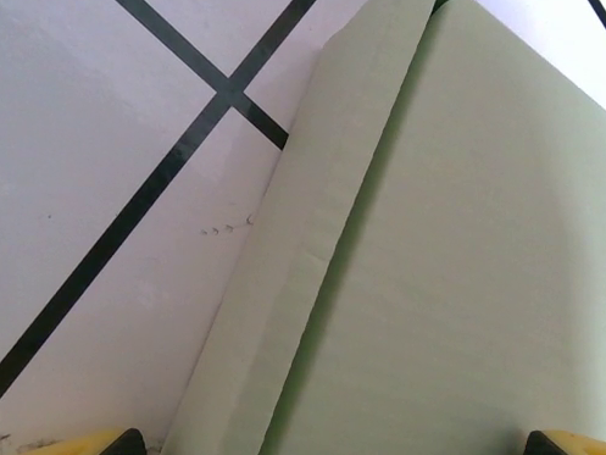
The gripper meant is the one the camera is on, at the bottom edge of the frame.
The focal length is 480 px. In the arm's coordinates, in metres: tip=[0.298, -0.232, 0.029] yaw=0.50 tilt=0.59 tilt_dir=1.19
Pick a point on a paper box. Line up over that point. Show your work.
Paper box: pixel (473, 268)
Spot straight below the gripper: (334, 452)
Error right in the picture ≈ 0.020 m
Error up in the picture ≈ 0.037 m
Picture right, in the arm's axes = (cos(yaw), sin(yaw)) = (cos(0.50), sin(0.50)) = (0.878, 0.479)
Picture up, in the arm's axes = (-sin(yaw), cos(yaw)) = (-0.479, 0.878)
Move = error right × picture right + error up × picture up = 0.020 × (0.878, 0.479) + 0.037 × (-0.479, 0.878) = (0.000, 0.042) m
New position = tip + move = (0.298, -0.232) + (0.000, 0.042) = (0.298, -0.190) m
Distance to move = √(0.000² + 0.042²) = 0.042 m
Lined up before the move (within 0.02 m)? 0.042 ≥ 0.02, so no
